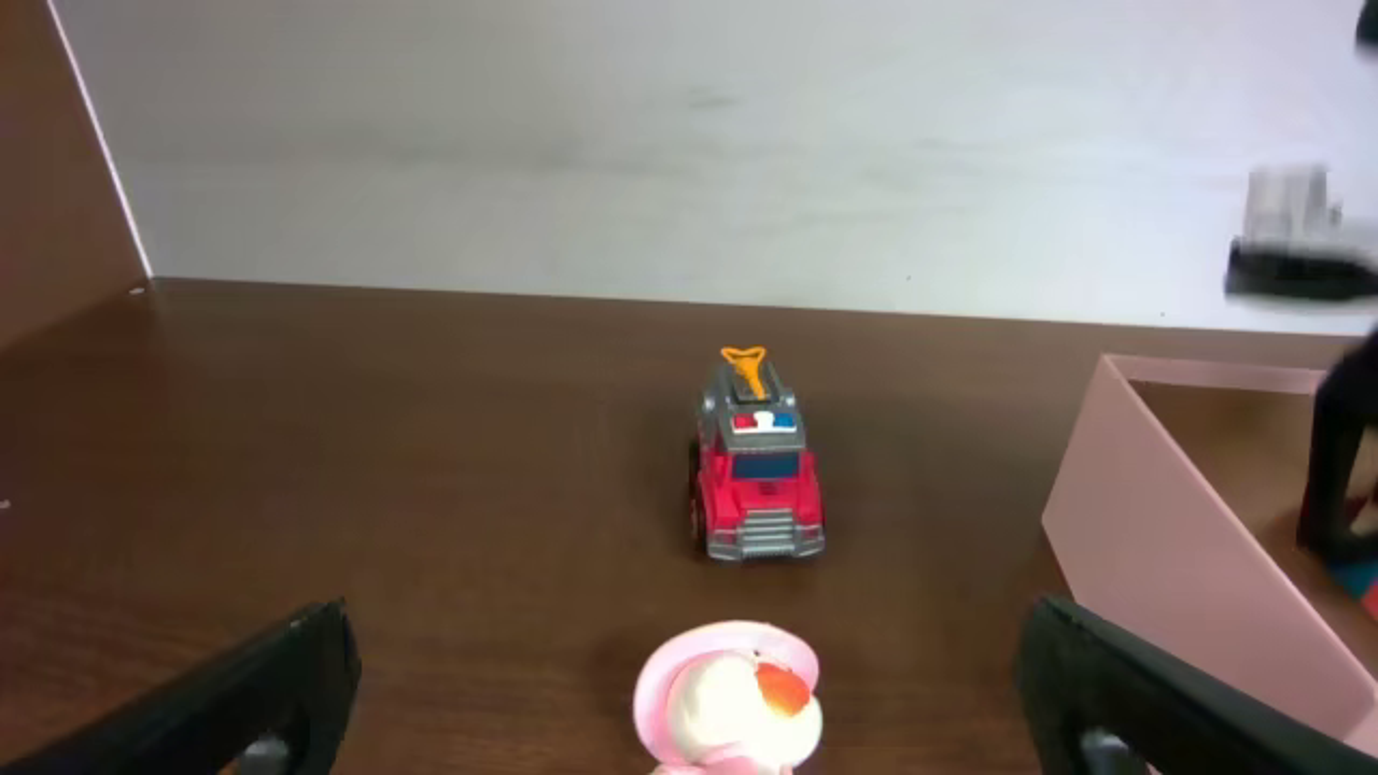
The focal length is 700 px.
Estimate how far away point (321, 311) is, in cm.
59.9
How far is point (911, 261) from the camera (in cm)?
59.5
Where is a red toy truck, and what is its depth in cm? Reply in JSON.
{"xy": [754, 485], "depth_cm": 33.5}
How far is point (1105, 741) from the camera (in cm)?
8.1
